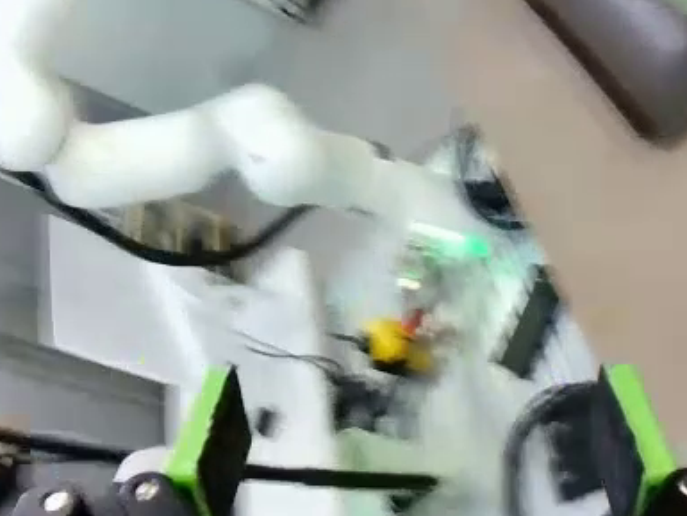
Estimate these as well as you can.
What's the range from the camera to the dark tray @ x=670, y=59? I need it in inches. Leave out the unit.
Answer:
23.1
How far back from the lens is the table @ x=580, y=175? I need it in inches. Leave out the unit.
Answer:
26.0
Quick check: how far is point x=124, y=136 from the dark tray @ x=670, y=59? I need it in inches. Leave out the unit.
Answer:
25.7
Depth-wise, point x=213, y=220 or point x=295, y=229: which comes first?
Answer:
point x=295, y=229
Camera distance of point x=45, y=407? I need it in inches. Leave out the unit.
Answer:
112.4
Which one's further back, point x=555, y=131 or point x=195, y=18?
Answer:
point x=195, y=18
